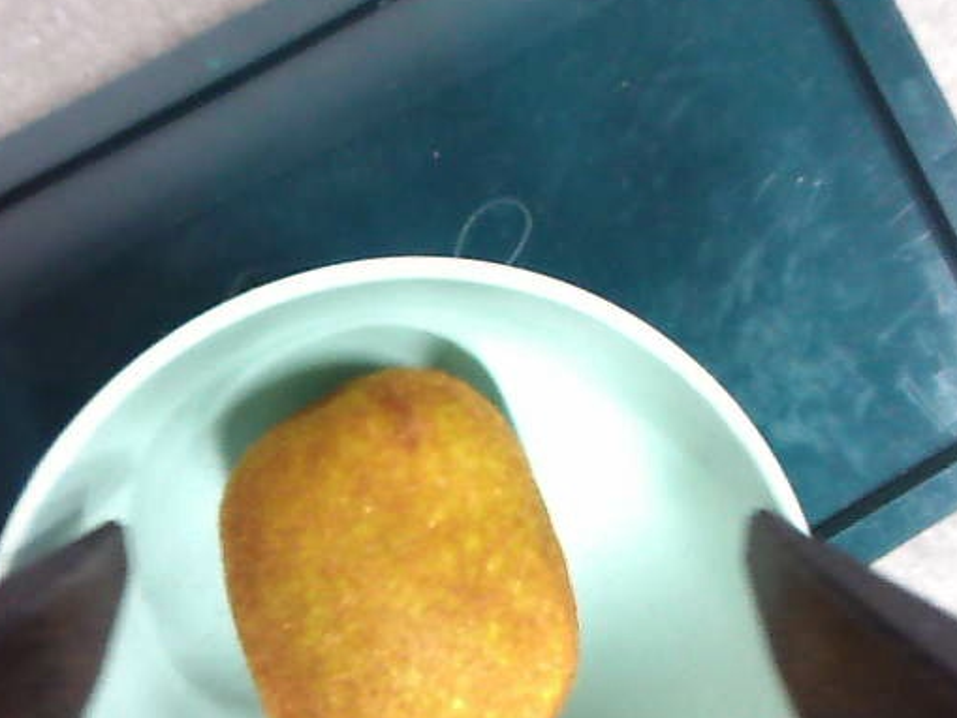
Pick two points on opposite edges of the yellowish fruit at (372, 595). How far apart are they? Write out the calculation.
Physical span ≈ 5.5 cm
Edge pixels: (241, 639), (555, 535)
Apparent span = √((555 − 241)² + (639 − 535)²) = 331 px
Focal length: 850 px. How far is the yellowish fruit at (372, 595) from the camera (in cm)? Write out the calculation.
Depth = focal length × physical span / apparent span = 850 × 5.5 / 331 = 14.1 cm
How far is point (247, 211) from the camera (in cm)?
17.9
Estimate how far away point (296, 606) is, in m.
0.13
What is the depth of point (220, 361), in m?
0.14
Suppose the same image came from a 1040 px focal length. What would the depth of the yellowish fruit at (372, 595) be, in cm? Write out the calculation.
Depth = focal length × physical span / apparent span = 1040 × 5.5 / 331 = 17.3 cm
